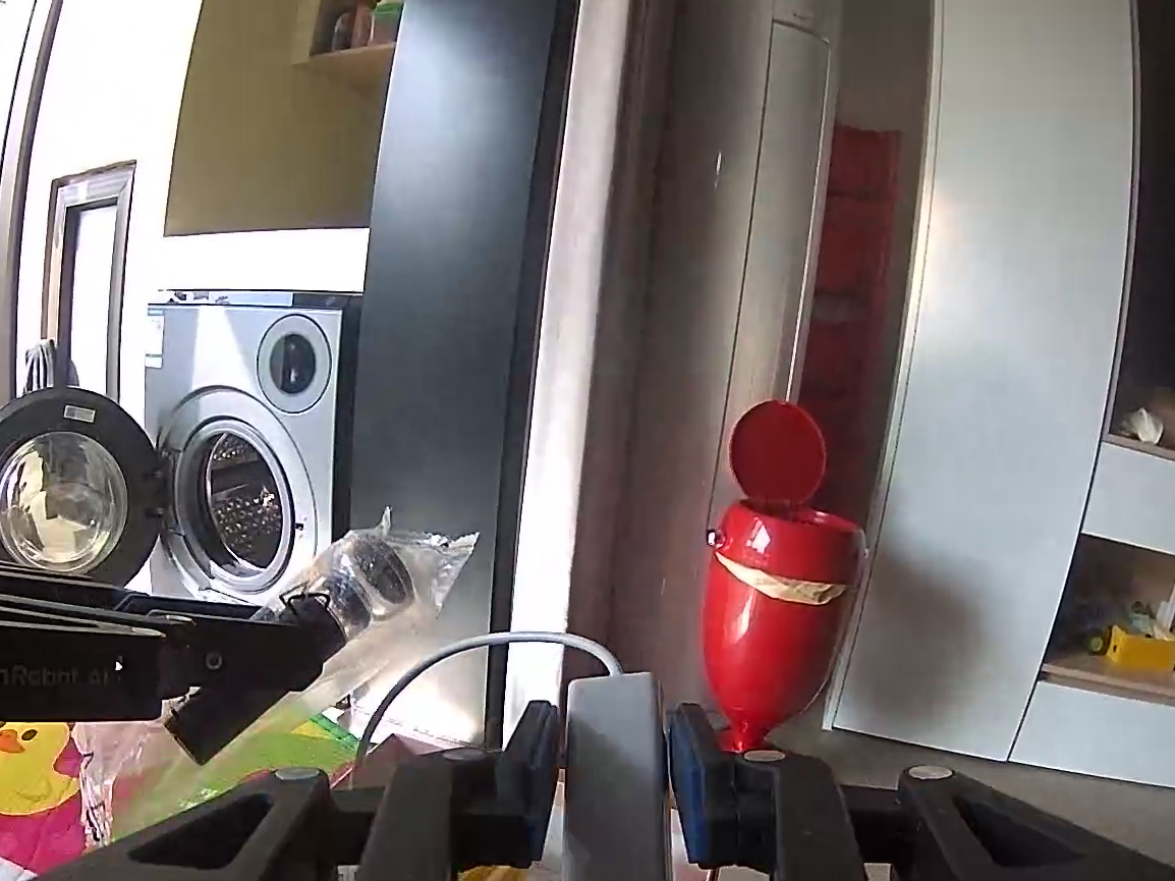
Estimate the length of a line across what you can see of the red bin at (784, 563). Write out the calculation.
Real span ≈ 23.8 cm
Opposite edges: (710, 565), (854, 596)
Span in the image = √((854 - 710)² + (596 - 565)²) = 147 px
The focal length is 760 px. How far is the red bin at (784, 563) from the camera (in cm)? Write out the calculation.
Depth = focal length · real span / span in the image = 760 · 23.8 / 147 = 123.0 cm
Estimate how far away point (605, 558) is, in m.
1.399
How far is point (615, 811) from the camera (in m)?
0.115
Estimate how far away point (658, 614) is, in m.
1.468
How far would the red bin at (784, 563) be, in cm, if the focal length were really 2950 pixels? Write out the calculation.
Depth = focal length · real span / span in the image = 2950 · 23.8 / 147 = 477.6 cm
